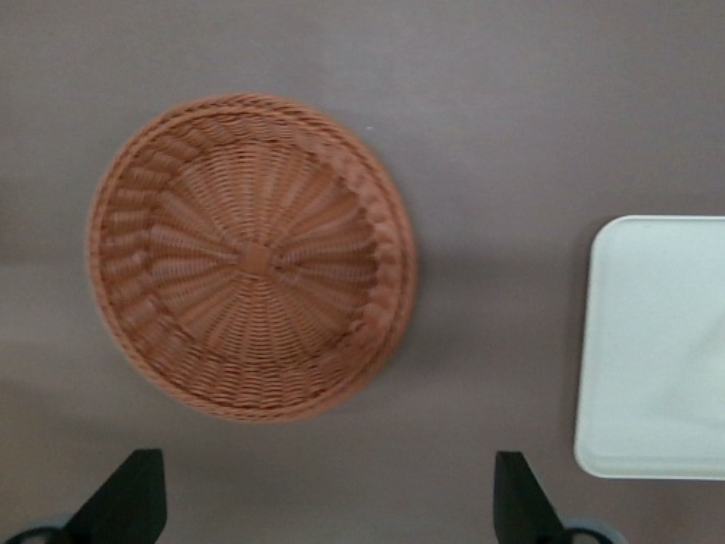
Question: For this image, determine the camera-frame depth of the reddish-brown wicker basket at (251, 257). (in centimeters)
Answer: 53

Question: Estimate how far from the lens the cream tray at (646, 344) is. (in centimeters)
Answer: 53

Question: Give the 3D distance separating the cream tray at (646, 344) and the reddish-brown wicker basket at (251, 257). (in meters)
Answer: 0.39

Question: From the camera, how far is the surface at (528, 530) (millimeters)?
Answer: 113

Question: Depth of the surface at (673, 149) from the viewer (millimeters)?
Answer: 495

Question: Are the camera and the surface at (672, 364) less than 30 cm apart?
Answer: No

